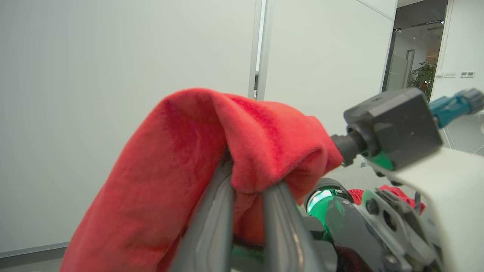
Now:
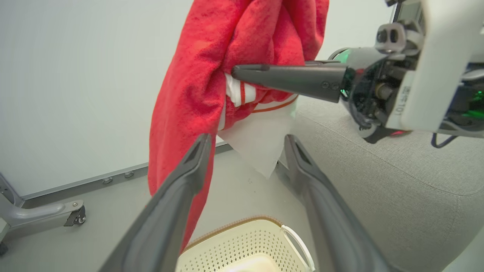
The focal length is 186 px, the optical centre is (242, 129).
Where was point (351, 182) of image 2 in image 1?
out of view
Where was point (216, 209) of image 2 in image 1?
out of view
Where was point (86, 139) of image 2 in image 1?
[67, 200]
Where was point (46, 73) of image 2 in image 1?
[48, 131]
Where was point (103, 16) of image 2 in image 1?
[118, 88]
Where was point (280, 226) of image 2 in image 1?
out of view
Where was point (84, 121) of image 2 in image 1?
[70, 180]
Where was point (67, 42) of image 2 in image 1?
[78, 106]
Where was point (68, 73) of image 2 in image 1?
[70, 133]
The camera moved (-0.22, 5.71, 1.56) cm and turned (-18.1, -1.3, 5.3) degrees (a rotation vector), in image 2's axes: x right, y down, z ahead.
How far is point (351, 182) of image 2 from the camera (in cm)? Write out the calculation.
Match in image 1: out of view, so can't triangulate
Depth ≈ 46.4 cm
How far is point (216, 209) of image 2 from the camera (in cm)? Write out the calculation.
Match in image 1: out of view, so can't triangulate
Depth ≈ 68.3 cm
